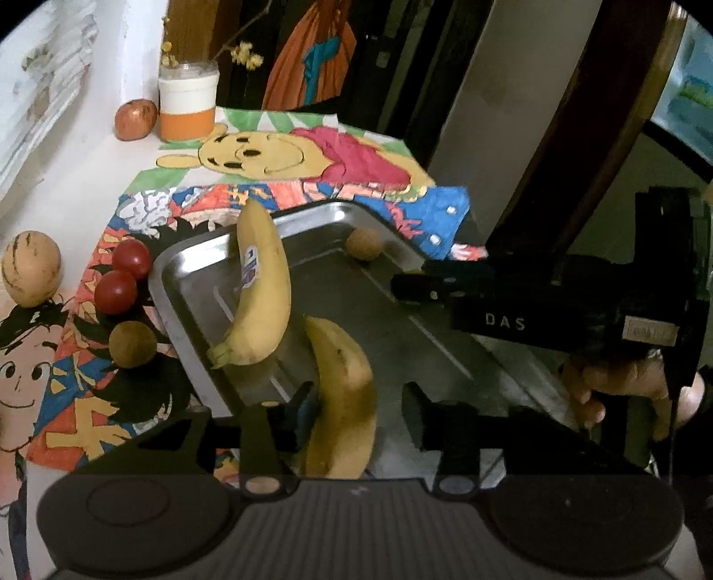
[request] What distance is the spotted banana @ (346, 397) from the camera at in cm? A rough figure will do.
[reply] roughly 15 centimetres
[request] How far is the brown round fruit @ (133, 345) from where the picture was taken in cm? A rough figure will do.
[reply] roughly 15 centimetres
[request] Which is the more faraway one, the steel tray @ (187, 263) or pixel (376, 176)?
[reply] pixel (376, 176)
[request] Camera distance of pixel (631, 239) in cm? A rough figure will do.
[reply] roughly 53 centimetres
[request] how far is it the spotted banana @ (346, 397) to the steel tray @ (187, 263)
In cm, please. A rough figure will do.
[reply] roughly 15 centimetres
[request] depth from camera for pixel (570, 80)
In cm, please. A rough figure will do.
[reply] roughly 61 centimetres
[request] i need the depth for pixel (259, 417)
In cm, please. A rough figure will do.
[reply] roughly 10 centimetres
